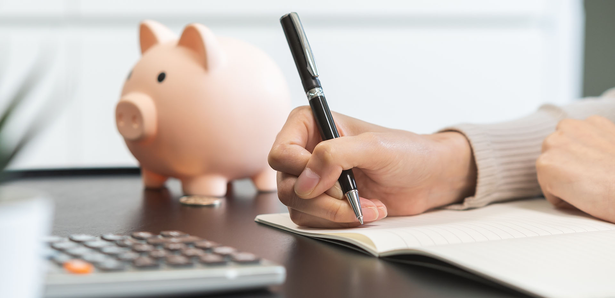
1. how about the pen clip @ (304, 45), is it farther than 0.85 m from the camera
Yes or no?
No.
2. Camera distance of the point at (614, 182)? A rough figure will do.
0.42 m.
3. Checking: how far is the piggy bank @ (201, 110) from my camera right now? A rough figure will do.
0.51 m.
4. Estimate the camera's range to the silver coin @ (200, 200). A rough figure will do.
0.51 m.
5. does the point at (205, 165) sit closer to the lens than the black pen @ (316, 97) does
Yes or no?
No.
6. What's the 3D distance the point at (614, 182) to the black pen @ (316, 97)? A rough figure will do.
0.18 m.
7. If I'm looking through this camera, how far away is the point at (335, 154)? A rough figure will do.
0.39 m.
8. Check whether the distance from the camera to the point at (562, 171) is below 0.3 m. Yes or no?
No.
